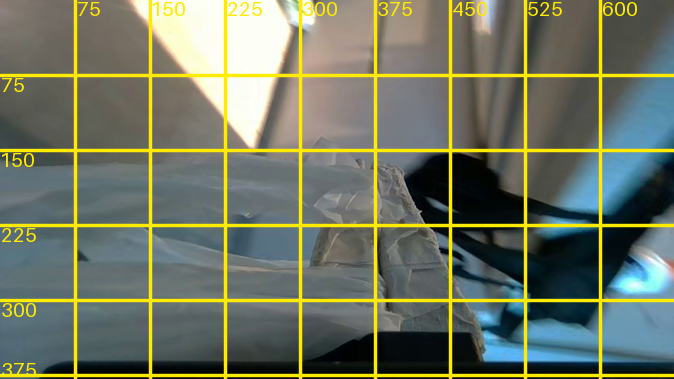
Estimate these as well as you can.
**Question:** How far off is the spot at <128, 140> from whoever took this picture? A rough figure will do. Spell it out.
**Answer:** eighty-one centimetres

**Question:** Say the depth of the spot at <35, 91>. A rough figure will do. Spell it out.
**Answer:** sixty-two centimetres

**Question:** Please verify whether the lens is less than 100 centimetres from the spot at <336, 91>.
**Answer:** no

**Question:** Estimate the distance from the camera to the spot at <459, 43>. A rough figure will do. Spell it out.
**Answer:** one hundred thirty-four centimetres

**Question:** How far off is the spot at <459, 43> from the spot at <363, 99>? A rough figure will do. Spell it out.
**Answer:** forty-five centimetres

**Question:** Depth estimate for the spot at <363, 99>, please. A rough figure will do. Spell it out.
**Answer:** one hundred thirty-two centimetres

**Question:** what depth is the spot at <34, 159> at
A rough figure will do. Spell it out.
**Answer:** sixty-two centimetres

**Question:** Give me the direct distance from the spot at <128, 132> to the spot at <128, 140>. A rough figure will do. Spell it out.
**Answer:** two centimetres

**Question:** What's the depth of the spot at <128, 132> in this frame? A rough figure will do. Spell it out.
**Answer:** eighty-one centimetres

